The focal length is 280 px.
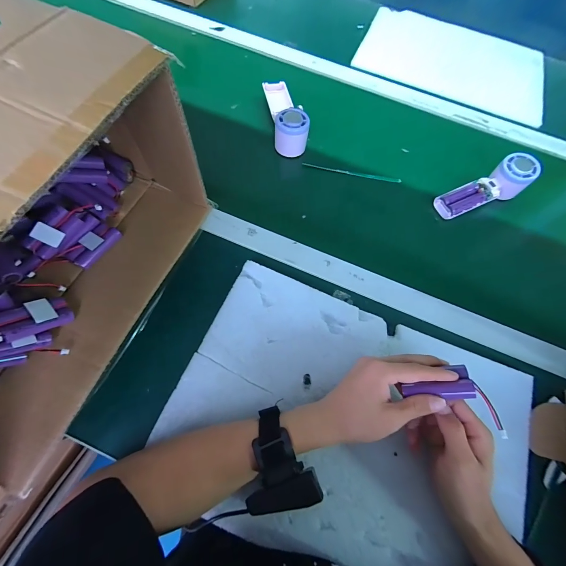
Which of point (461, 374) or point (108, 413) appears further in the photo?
point (108, 413)

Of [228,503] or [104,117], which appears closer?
[104,117]

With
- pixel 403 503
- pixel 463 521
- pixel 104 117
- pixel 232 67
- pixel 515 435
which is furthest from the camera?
pixel 232 67

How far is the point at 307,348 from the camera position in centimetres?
36.1

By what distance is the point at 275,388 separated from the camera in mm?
338

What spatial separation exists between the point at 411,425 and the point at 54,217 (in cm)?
48.7

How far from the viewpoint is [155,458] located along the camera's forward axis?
0.260m

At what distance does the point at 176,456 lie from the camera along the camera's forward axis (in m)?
0.264

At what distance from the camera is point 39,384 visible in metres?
0.322

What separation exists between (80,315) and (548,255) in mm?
770

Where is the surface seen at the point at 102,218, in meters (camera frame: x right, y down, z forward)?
(-0.251, -0.089, 0.392)

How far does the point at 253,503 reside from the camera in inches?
10.66

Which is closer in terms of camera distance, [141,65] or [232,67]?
[141,65]

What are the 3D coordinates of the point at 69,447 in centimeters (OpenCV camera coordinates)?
(-23.2, 17.9, 30.6)

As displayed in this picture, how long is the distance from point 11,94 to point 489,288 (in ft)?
2.513

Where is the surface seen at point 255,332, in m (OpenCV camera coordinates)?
(-0.035, 0.064, 0.361)

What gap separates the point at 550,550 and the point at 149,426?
0.452 m

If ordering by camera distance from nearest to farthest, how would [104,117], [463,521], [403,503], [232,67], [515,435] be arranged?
1. [104,117]
2. [463,521]
3. [403,503]
4. [515,435]
5. [232,67]

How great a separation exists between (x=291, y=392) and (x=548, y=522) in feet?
1.034

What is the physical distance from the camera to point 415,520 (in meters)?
0.297

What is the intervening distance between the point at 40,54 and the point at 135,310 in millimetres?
262

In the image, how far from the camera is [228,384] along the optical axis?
1.100ft

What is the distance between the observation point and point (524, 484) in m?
0.315
